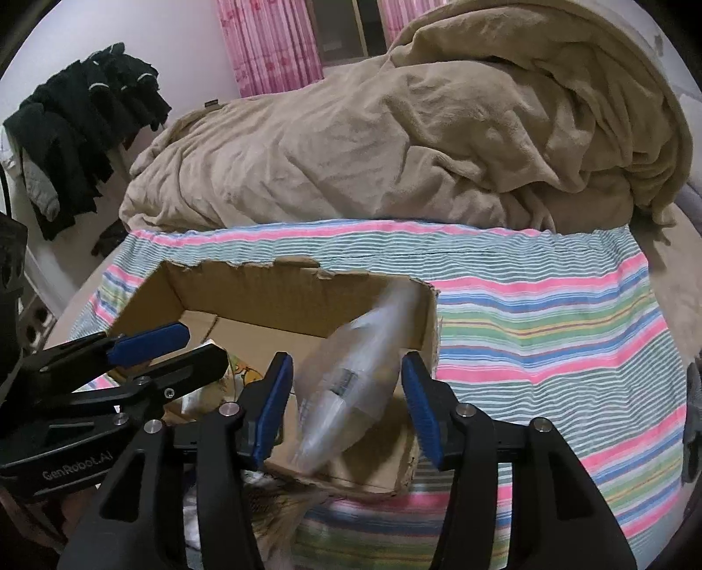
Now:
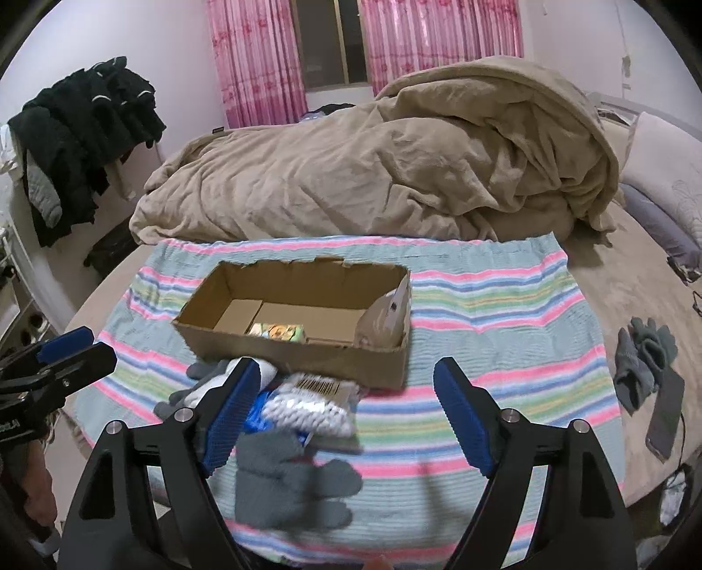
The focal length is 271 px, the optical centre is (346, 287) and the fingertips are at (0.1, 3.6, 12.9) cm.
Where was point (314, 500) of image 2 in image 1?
out of view
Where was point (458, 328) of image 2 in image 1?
[506, 378]
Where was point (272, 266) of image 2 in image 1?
[219, 270]
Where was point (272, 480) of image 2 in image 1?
out of view
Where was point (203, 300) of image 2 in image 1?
[142, 311]
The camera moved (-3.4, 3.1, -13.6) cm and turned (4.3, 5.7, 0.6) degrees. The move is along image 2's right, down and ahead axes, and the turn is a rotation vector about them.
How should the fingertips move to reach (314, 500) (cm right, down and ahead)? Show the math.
Match in image 1: out of view, so can't triangulate
Depth: about 17.5 cm
Right of the camera: about -2.7 cm
Down from the camera: about 17.9 cm
Offset = (right, down, depth) - fingertips = (-2.7, 17.9, 17.5) - (0.1, 3.6, 12.9) = (-2.8, 14.3, 4.6) cm
Is that point where the fingertips would close? no
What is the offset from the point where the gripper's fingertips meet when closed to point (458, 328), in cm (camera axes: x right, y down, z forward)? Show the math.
Match in image 1: (506, 378)
Lens distortion: too large to triangulate
Depth: about 31.5 cm
Right of the camera: about 13.9 cm
Down from the camera: about 5.0 cm
Offset = (right, down, depth) - fingertips = (13.9, 5.0, 31.5) - (0.1, 3.6, 12.9) = (13.8, 1.4, 18.6) cm
Is that point where the fingertips would close? no
